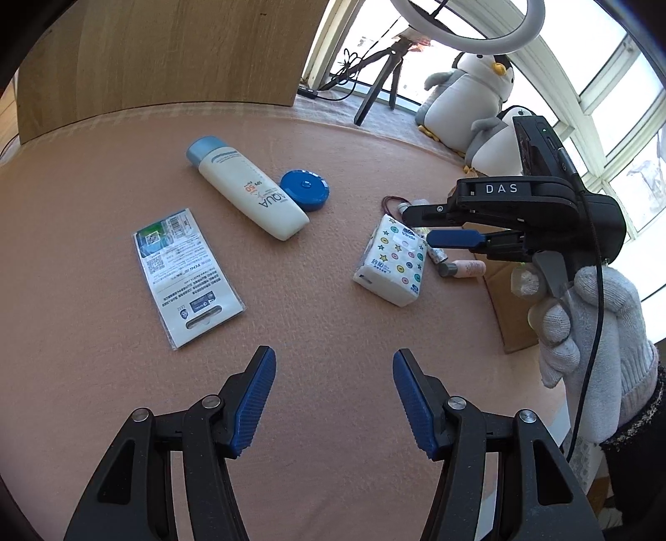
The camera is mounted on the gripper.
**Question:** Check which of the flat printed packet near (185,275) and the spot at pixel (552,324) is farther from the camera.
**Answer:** flat printed packet near (185,275)

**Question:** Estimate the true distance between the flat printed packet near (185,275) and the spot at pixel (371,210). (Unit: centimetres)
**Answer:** 19.9

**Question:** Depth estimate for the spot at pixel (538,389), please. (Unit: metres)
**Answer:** 0.256

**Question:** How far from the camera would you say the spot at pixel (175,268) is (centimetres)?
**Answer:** 16.1

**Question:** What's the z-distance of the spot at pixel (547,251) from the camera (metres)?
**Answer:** 0.132

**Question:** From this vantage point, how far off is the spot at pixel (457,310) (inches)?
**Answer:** 10.0

